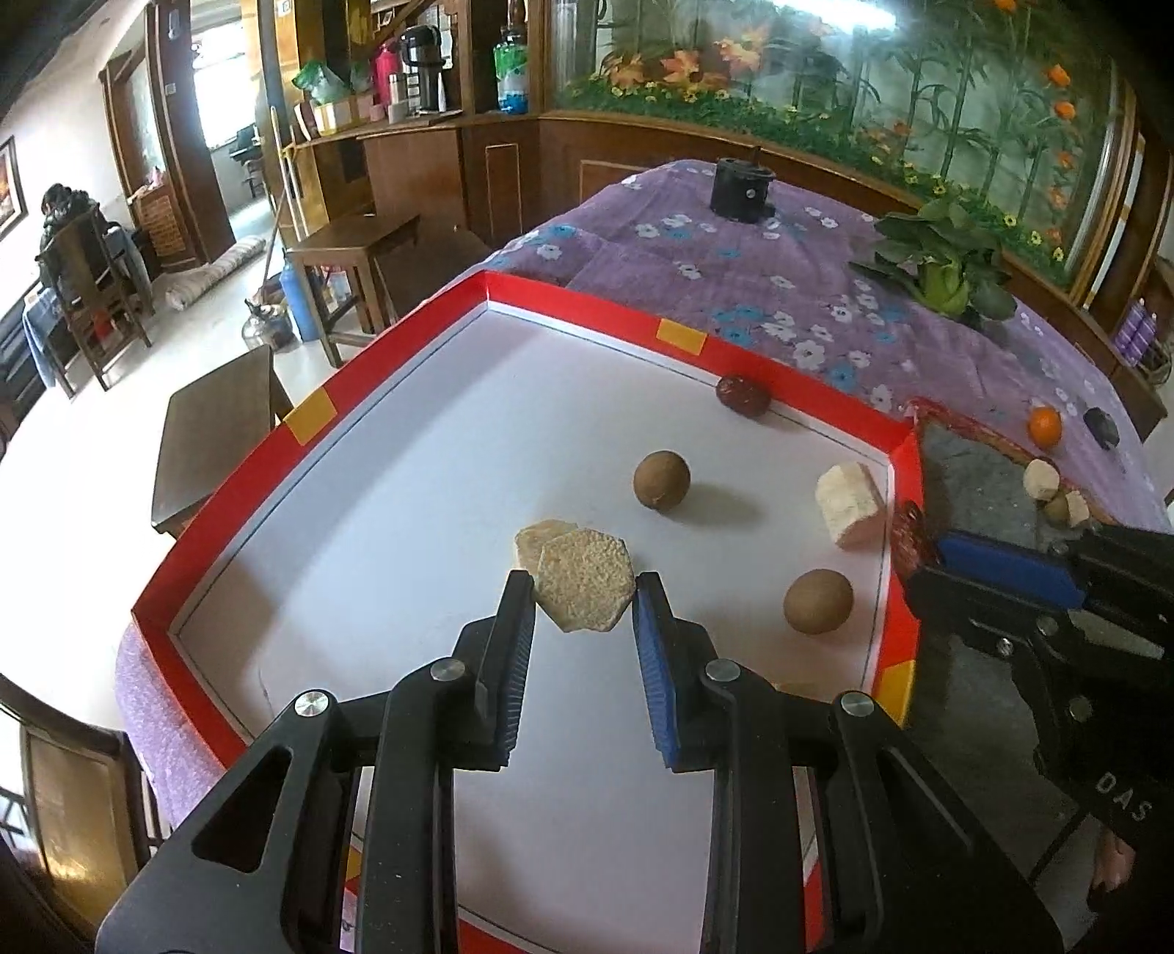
foreground pick, the wide red tray vs the purple flowered cloth ... the wide red tray
the tan six-sided biscuit distance from viewpoint ... 0.11 metres
